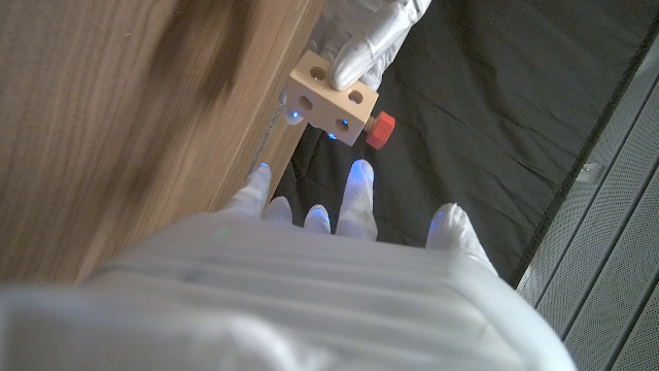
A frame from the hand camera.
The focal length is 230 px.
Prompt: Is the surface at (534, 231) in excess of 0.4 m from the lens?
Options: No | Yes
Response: Yes

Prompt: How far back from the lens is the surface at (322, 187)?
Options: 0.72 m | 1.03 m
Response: 0.72 m

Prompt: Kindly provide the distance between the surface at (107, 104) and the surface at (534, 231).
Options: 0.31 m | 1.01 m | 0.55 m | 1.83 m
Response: 1.01 m

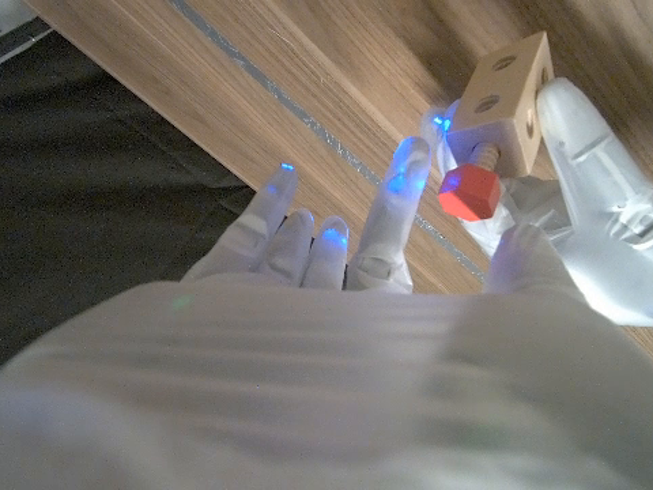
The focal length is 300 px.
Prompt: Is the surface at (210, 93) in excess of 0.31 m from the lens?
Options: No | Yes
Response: Yes

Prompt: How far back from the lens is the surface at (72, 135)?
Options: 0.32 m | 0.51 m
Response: 0.51 m

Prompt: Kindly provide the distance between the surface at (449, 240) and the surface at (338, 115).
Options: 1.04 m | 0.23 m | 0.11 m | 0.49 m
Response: 0.23 m

